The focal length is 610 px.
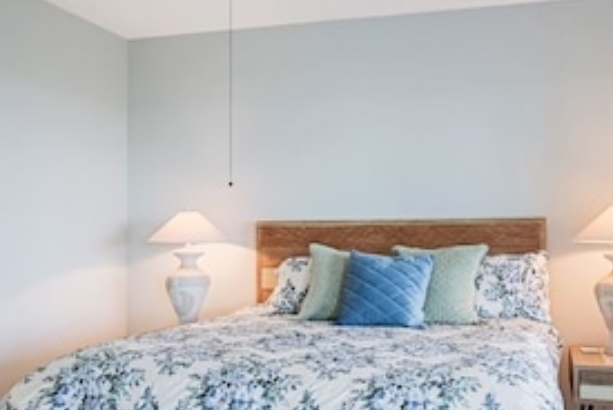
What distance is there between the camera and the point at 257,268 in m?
4.28

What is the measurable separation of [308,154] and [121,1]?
1.48 meters

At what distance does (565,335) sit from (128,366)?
8.51ft

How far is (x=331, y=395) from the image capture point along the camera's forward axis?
194cm

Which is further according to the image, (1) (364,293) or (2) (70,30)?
(2) (70,30)

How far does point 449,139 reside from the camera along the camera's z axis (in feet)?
12.7

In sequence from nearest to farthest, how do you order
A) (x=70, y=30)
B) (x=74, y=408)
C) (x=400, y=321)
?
(x=74, y=408) < (x=400, y=321) < (x=70, y=30)

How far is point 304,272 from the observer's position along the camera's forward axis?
374 centimetres

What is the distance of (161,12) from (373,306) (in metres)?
2.46

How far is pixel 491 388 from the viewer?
1.81 meters

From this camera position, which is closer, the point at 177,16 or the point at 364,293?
the point at 364,293

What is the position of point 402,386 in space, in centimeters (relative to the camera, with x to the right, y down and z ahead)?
(31, 58, 189)

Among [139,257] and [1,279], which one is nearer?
[1,279]

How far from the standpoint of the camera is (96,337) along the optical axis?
4.39 m

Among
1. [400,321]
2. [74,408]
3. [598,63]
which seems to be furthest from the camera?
[598,63]

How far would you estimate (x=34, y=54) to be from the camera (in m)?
3.97

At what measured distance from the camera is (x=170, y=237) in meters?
4.10

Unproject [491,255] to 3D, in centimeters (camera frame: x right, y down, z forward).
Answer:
(114, 31, 362)

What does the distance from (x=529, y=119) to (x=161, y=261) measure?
9.04 feet

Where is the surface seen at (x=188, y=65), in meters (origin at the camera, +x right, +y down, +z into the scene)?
(-0.81, -0.98, 4.60)

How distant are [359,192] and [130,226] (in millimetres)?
1774

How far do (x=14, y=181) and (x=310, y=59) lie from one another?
1.98 metres

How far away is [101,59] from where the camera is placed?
179 inches
